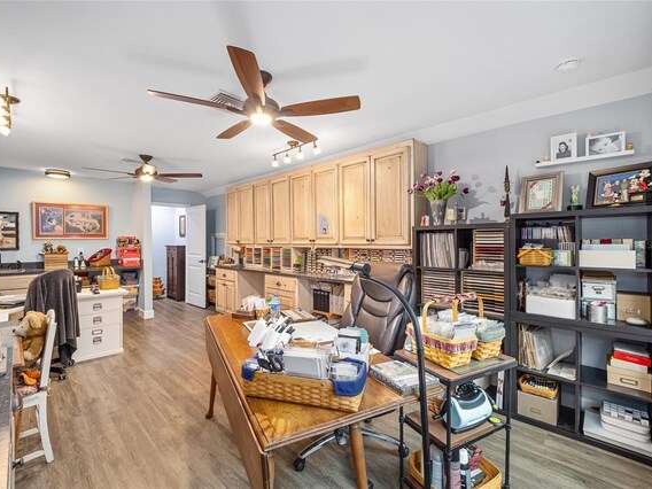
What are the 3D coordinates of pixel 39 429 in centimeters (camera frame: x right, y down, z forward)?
(-182, 118, 204)

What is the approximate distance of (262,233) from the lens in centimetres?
532

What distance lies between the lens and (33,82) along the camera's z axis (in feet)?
7.55

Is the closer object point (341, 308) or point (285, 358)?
point (285, 358)

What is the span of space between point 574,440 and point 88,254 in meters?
7.01

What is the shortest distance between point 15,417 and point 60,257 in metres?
4.06

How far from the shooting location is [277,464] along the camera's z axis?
6.69ft

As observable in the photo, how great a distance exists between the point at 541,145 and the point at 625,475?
2.37 meters

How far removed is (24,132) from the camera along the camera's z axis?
3.36 meters

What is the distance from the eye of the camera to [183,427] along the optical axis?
2436 mm

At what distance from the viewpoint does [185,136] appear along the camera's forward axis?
3526mm

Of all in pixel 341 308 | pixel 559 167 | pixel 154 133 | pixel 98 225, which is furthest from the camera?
pixel 98 225

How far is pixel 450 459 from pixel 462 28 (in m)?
2.20

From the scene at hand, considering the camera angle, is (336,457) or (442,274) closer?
(336,457)

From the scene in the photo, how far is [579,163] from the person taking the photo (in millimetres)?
2602

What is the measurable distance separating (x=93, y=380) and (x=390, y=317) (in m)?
3.08

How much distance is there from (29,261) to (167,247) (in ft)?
9.42

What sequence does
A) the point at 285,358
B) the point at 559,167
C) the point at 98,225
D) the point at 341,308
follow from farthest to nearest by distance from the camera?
the point at 98,225 → the point at 341,308 → the point at 559,167 → the point at 285,358

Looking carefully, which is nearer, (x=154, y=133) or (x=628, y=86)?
(x=628, y=86)

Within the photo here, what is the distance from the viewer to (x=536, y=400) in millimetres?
2481

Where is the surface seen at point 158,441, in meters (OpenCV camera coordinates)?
(-1.18, 1.38, 2.26)

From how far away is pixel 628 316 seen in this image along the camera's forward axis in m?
2.22

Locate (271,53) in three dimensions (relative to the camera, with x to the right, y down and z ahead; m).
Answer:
(-0.34, -1.18, 1.99)
